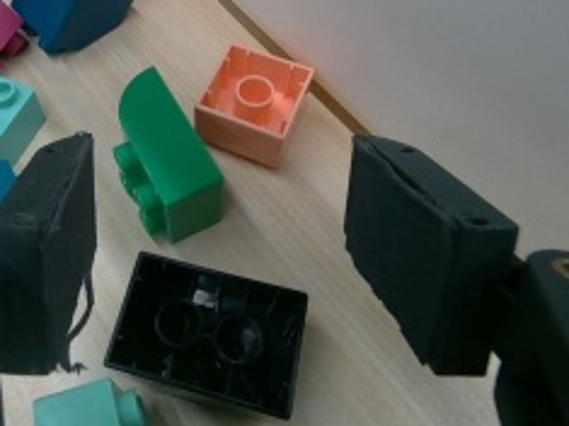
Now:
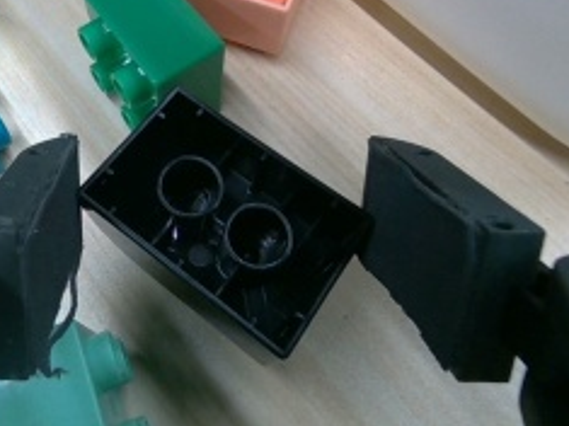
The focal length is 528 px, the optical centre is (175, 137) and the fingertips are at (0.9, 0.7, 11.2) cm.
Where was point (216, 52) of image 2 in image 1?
[217, 182]
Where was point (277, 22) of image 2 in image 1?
[276, 145]
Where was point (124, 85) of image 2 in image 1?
[142, 201]
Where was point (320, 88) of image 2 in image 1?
[311, 196]
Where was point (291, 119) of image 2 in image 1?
[285, 222]
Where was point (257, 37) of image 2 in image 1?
[261, 154]
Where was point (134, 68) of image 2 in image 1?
[152, 187]
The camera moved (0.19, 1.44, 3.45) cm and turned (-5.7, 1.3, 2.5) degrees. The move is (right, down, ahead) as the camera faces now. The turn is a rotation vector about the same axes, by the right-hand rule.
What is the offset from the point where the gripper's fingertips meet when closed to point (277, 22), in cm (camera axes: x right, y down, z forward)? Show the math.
Same point in image 1: (276, 145)
Lens distortion: small
Corrected for the turn = (276, 145) rotated by (5.7, -1.3, -2.5) degrees = (263, 88)
Disparity in y = 88 - 22 = 66 px
Pixels from centre = 88 - 137 = -49 px
Depth = (focal length * move down - pixels from centre * move ahead) / disparity = (528 * 1.44 - (-49) * 3.45) / 66 = (760.32 - (-169.05)) / 66 = 929.37 / 66 = 14.1 cm
Right of the camera = (x - centre x) * depth / focal length = (277 - 175) * 14.1 / 528 = 2.7 cm
Down from the camera = (y - centre y) * depth / focal length = (22 - 137) * 14.1 / 528 = -3.1 cm
Offset = (right, down, depth) - fingertips = (2.7, -3.1, 14.1) - (0.9, 0.7, 11.2) = (1.8, -3.8, 2.9) cm
If I closed now, would that point be between the fingertips? no
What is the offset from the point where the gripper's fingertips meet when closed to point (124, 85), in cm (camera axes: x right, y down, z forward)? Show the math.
Same point in image 1: (142, 201)
Lens distortion: small
Corrected for the turn = (142, 201) rotated by (5.7, -1.3, -2.5) degrees = (132, 150)
Disparity in y = 150 - 85 = 65 px
Pixels from centre = 150 - 137 = 13 px
Depth = (focal length * move down - pixels from centre * move ahead) / disparity = (528 * 1.44 - 13 * 3.45) / 65 = (760.32 - 44.85) / 65 = 715.47 / 65 = 11.0 cm
Right of the camera = (x - centre x) * depth / focal length = (124 - 175) * 11.0 / 528 = -1.1 cm
Down from the camera = (y - centre y) * depth / focal length = (85 - 137) * 11.0 / 528 = -1.1 cm
Offset = (right, down, depth) - fingertips = (-1.1, -1.1, 11.0) - (0.9, 0.7, 11.2) = (-2.0, -1.8, -0.2) cm
If I closed now, would that point be between the fingertips? maybe
